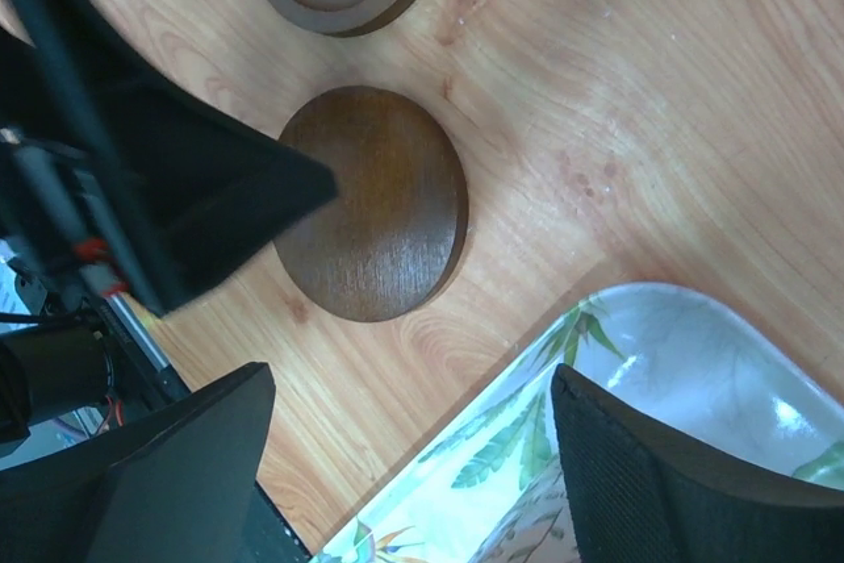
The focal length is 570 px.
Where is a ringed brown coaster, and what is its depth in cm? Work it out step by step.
Position in the image: (370, 253)
Opposite edges: (367, 321), (378, 90)
Size in the image = √((378 − 367)² + (321 − 90)²) = 231 px
Real size ≈ 10.8 cm
Depth = focal length × real size / size in the image = 570 × 10.8 / 231 = 26.6 cm
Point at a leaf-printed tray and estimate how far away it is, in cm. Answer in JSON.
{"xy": [648, 336], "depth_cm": 21.9}
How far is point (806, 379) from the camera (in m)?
0.189
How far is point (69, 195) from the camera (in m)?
0.168
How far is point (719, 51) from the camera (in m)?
0.192
